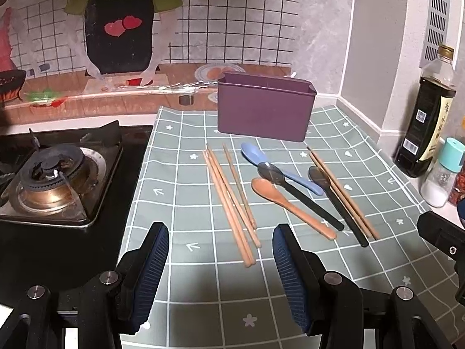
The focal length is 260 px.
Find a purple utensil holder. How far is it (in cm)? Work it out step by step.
Location: (260, 106)
Edge pixels: (218, 100), (310, 111)
Apparent size = √((310 - 218)² + (111 - 100)²) = 93 px
True size ≈ 17.7 cm
Distance = focal length · true size / apparent size = 260 · 17.7 / 93 = 49.5 cm
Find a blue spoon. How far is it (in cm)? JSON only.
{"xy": [251, 153], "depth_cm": 42.3}
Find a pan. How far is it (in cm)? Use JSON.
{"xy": [7, 89], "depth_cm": 49.8}
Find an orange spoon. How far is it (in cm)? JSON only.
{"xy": [260, 187], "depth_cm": 36.4}
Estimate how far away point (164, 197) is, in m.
0.34
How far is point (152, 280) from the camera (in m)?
0.09
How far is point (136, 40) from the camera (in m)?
0.49
